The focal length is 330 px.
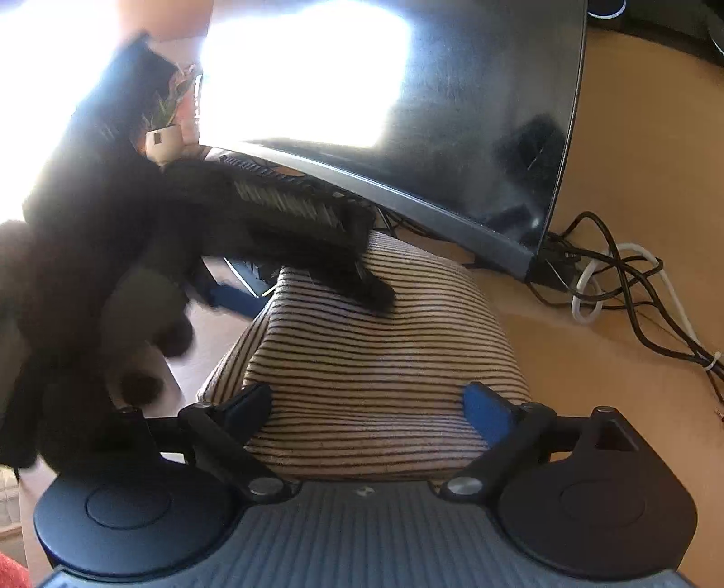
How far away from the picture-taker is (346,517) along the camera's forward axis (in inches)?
1.95

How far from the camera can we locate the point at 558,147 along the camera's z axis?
10.3 cm

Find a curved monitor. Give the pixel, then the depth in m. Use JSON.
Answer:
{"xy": [475, 113], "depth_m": 0.128}

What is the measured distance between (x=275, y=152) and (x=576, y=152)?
0.965ft

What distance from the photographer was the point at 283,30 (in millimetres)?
231

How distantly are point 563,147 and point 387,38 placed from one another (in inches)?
5.06

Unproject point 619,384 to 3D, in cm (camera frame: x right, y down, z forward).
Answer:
(21.1, 6.5, 21.9)

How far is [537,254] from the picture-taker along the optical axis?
0.125 metres

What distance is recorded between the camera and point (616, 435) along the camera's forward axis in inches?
2.73

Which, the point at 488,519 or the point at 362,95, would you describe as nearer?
the point at 488,519

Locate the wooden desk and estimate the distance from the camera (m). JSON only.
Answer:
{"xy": [611, 344], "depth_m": 0.255}

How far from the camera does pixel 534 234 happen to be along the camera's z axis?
12.3 cm

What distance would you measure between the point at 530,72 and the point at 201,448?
168mm

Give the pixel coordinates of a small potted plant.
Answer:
(168, 131)

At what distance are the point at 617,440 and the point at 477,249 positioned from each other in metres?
0.104

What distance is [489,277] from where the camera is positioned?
0.338 m

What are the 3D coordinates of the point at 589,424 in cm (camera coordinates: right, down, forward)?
(6.1, 3.2, 7.4)

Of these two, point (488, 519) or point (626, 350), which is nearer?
point (488, 519)

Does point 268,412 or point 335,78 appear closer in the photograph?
point 268,412

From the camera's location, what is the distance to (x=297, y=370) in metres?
0.127
